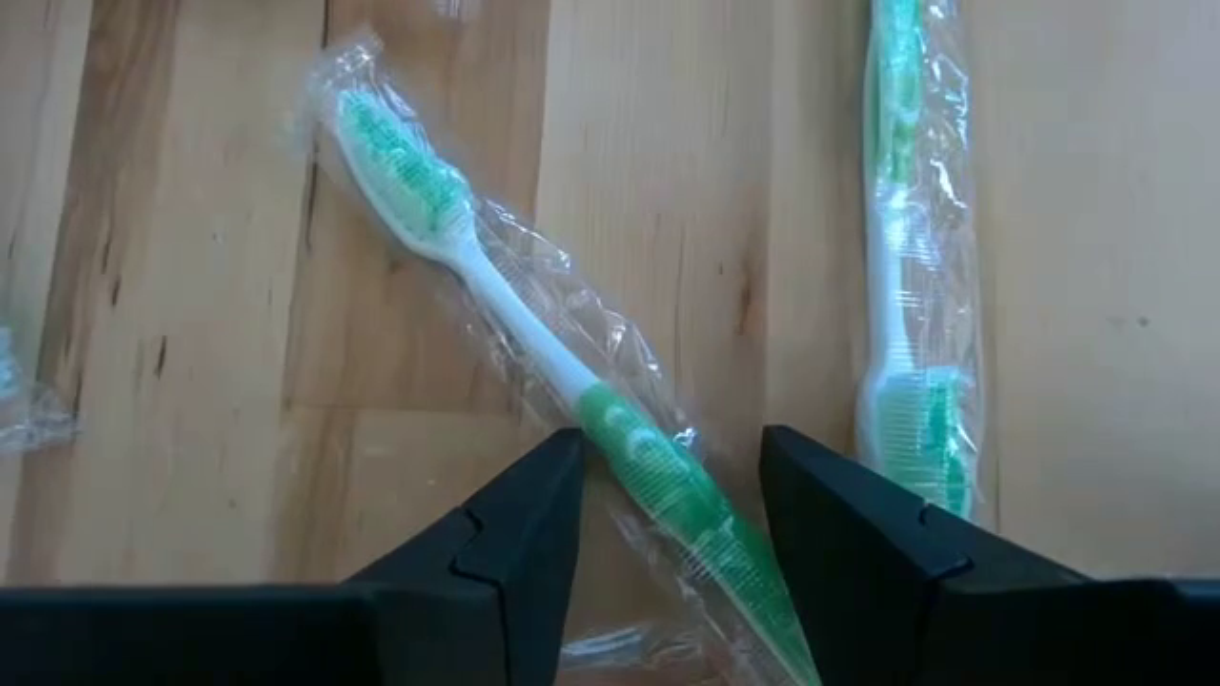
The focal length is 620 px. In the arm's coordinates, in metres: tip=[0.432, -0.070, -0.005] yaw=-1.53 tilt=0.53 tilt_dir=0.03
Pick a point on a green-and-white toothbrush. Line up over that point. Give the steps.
Green-and-white toothbrush: pixel (553, 363)
Where the gripper would land: (682, 448)
Offset right in the image ≈ -0.023 m
Offset up in the image ≈ 0.015 m
Image right, in the arm's axes = (cos(yaw), sin(yaw)) = (cos(-1.53), sin(-1.53)) = (0.041, -0.999)
Image up, in the arm's axes = (-sin(yaw), cos(yaw)) = (0.999, 0.041)
Move = offset right × image right + offset up × image up = -0.023 × (0.041, -0.999) + 0.015 × (0.999, 0.041) = (0.014, 0.024) m
Target = tip + move = (0.432, -0.070) + (0.014, 0.024) = (0.446, -0.046) m
Length of the move = √(0.014² + 0.024²) = 0.028 m
Lined up before moving (within 0.02 m)? 0.028 ≥ 0.02, so no
